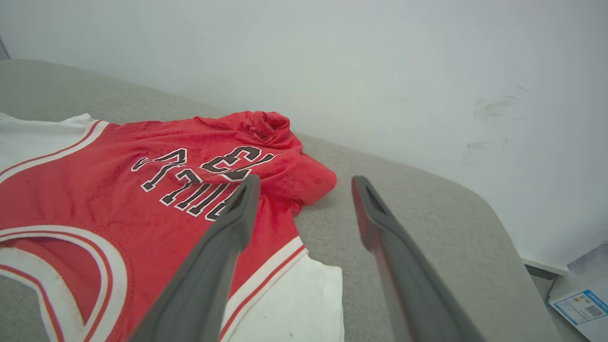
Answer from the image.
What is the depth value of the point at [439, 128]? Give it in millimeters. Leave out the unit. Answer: 540
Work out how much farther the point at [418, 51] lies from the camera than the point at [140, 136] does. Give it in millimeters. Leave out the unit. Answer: 147
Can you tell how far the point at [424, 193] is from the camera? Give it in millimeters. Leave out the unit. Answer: 388
